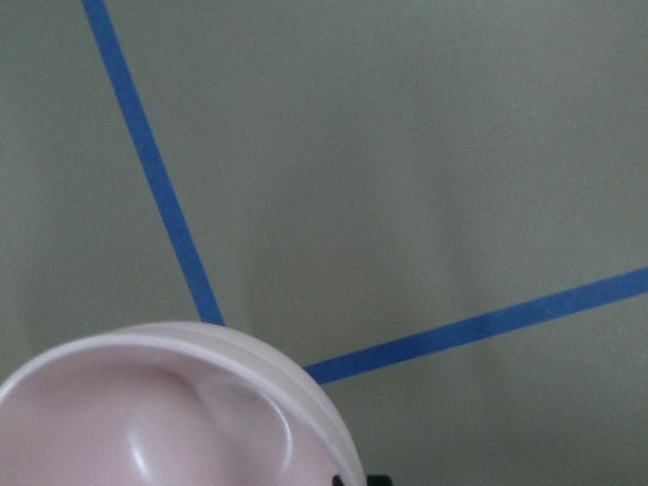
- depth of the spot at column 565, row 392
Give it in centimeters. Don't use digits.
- twenty-one centimetres
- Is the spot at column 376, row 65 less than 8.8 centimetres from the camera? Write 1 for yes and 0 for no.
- 0
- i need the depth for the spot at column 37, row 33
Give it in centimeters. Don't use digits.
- twenty-two centimetres
